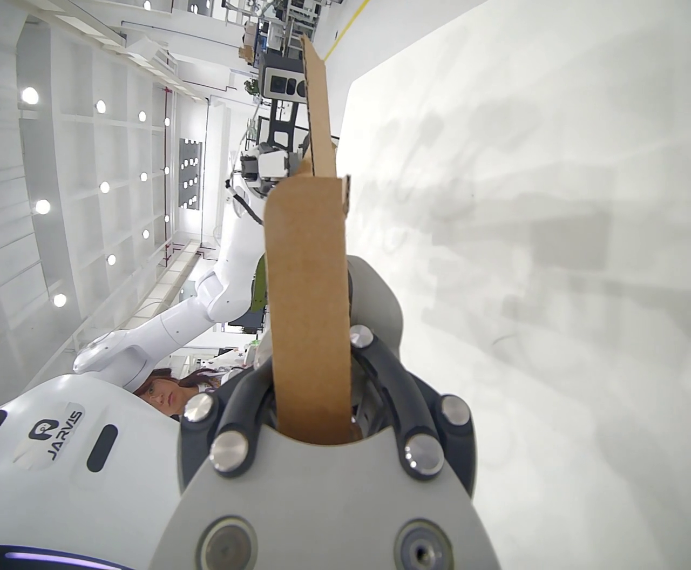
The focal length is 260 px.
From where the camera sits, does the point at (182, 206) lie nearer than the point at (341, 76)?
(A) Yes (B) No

(B) No

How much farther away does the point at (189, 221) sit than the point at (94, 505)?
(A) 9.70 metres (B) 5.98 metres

(B) 5.98 metres

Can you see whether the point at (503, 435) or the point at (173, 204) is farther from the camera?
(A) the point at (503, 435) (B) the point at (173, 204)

(B) the point at (173, 204)

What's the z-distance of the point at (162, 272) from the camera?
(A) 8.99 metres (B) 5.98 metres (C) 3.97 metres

(B) 5.98 metres

